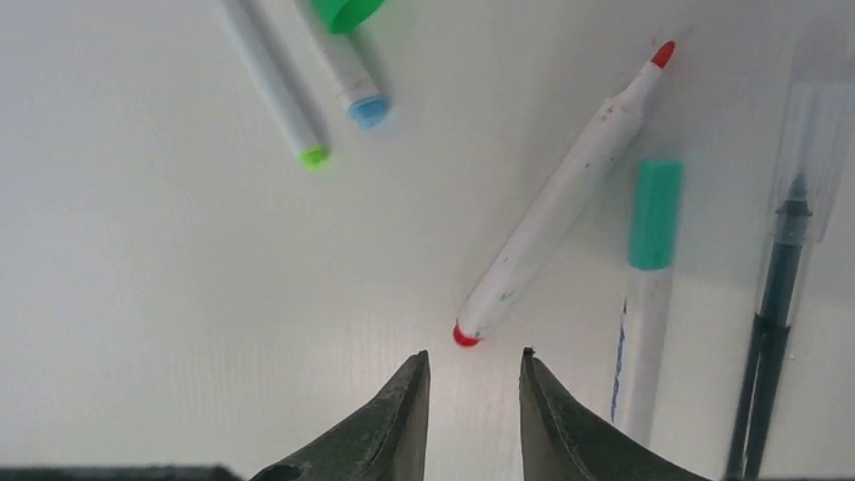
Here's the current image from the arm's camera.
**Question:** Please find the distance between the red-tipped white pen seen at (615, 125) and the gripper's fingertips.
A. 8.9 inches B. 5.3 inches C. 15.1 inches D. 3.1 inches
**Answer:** D.

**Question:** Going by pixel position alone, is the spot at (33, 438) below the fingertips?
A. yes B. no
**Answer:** A.

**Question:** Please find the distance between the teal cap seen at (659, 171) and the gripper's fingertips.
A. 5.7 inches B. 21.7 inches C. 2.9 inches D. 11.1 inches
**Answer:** C.

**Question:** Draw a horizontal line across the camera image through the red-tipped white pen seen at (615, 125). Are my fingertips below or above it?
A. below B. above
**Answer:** A.

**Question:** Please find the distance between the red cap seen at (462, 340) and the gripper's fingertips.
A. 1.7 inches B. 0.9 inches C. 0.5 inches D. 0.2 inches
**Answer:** A.

